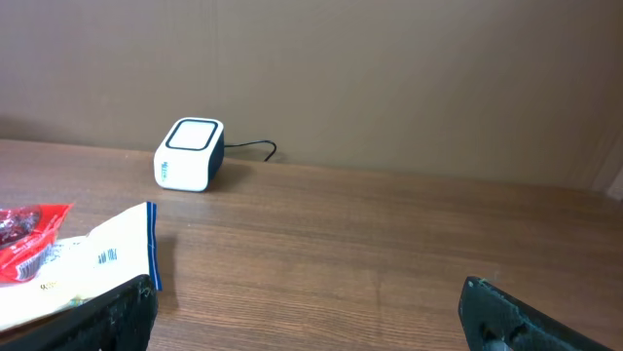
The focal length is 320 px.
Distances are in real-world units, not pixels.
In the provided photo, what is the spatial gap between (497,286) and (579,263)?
142 mm

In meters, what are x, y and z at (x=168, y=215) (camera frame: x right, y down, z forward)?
(-0.198, 0.059, 0.446)

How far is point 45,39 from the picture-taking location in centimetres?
58.5

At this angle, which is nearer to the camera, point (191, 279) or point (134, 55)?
point (191, 279)

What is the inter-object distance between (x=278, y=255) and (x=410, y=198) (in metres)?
0.261

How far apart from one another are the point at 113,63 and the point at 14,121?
0.282m

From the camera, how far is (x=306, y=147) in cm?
62.9

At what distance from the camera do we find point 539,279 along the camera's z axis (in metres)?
0.374

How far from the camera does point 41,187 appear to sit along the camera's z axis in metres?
0.493

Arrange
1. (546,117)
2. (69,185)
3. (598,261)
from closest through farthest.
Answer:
(598,261), (69,185), (546,117)

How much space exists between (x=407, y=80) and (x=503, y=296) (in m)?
0.533

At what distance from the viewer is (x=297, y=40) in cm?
54.5

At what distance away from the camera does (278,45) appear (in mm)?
551

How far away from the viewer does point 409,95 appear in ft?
1.858

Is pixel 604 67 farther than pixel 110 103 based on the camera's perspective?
No

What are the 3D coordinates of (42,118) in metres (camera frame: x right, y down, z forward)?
(-0.558, -0.117, 0.655)

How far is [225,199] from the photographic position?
1.617 ft
